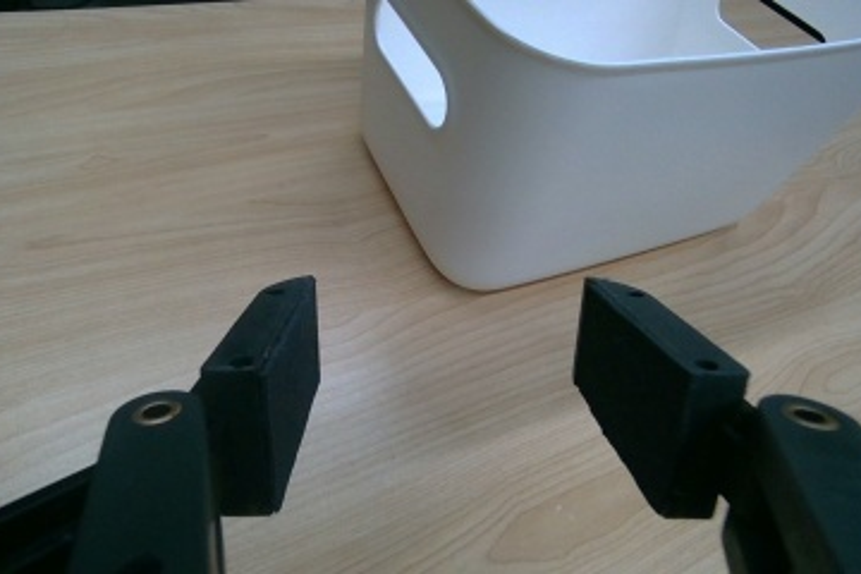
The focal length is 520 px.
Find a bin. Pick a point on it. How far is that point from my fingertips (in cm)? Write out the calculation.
Where the fingertips would meet: pixel (446, 317), depth: about 11.2 cm
Bin: pixel (611, 132), depth: about 20.1 cm
Forward = object depth - fingertip depth = 20.1 - 11.2 = 8.9 cm
Right of the fingertips: about 7.3 cm
Down from the fingertips: about -6.6 cm
Straight-line distance = sqrt(forward^2 + right^2 + down^2) = sqrt(8.9^2 + 7.3^2 + (-6.6)^2) = 13.3 cm
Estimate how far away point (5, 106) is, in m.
0.32
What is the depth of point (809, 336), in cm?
31.5
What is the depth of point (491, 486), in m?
0.23
